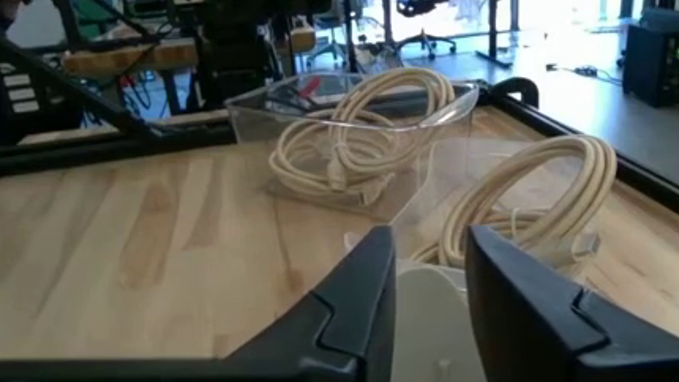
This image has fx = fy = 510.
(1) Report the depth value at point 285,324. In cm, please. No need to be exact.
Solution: 7 centimeters
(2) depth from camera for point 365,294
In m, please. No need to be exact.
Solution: 0.08 meters
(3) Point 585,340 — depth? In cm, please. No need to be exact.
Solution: 6 centimeters
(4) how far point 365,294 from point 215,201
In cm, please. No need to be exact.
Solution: 52 centimeters
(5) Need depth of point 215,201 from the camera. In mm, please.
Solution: 574 millimeters
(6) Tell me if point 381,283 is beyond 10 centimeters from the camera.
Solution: no
